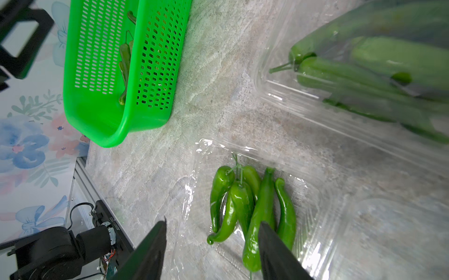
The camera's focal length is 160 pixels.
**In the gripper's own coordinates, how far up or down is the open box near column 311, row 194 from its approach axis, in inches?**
The gripper should go 1.4 inches down.

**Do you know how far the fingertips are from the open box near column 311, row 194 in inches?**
4.9 inches away.

